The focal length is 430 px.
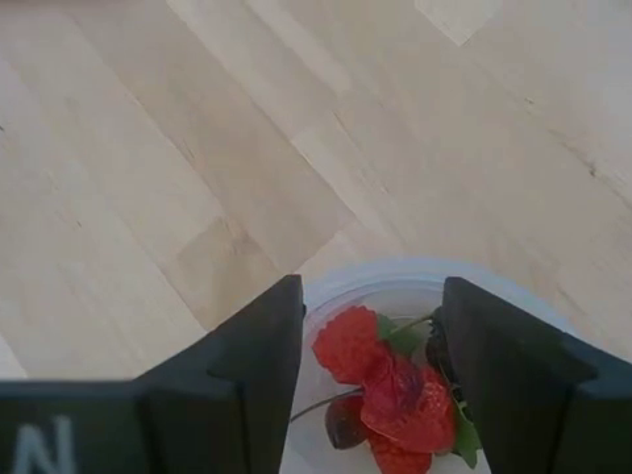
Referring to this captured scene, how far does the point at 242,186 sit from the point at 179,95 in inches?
2.55

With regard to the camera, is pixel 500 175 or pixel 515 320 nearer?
pixel 515 320

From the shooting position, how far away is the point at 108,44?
0.25m

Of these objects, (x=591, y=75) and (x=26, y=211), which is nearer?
(x=591, y=75)

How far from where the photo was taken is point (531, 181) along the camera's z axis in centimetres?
19.1

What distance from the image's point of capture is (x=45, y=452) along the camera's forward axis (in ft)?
0.12

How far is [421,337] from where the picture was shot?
0.18 metres

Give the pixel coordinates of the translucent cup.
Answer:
[348, 285]

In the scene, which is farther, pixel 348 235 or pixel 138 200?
pixel 138 200

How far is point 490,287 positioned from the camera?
18.2cm

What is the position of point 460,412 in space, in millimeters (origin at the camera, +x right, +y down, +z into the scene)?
(56, 68, 161)

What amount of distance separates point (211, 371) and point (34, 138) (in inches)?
9.79

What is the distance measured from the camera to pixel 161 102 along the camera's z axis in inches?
9.24

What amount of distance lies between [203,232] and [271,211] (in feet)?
0.12

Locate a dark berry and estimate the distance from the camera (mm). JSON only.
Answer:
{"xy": [344, 420], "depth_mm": 177}

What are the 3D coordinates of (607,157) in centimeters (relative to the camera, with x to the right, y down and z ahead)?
(13.3, -3.6, 18.6)

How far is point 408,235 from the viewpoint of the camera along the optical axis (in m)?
0.20

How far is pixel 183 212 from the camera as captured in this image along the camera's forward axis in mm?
223

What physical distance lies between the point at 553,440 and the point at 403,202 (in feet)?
0.49
